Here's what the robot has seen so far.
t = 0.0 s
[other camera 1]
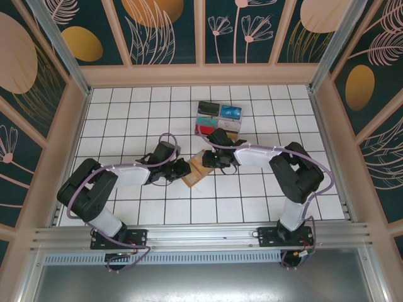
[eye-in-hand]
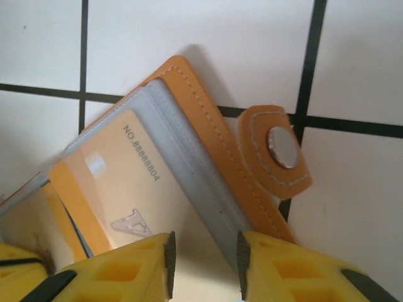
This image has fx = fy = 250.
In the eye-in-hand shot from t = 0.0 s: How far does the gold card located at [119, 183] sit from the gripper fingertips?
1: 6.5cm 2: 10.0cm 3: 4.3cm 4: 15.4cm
3: 4.3cm
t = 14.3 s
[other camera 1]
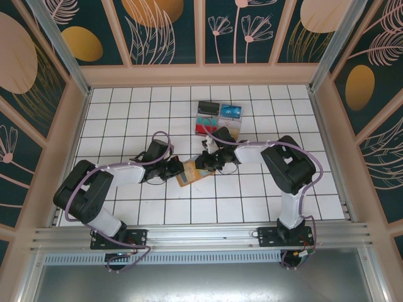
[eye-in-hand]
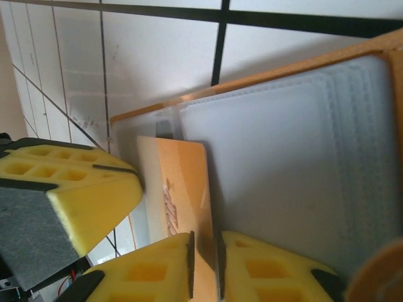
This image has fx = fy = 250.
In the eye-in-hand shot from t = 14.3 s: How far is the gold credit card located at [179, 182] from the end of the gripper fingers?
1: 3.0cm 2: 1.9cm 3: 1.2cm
1: 3.0cm
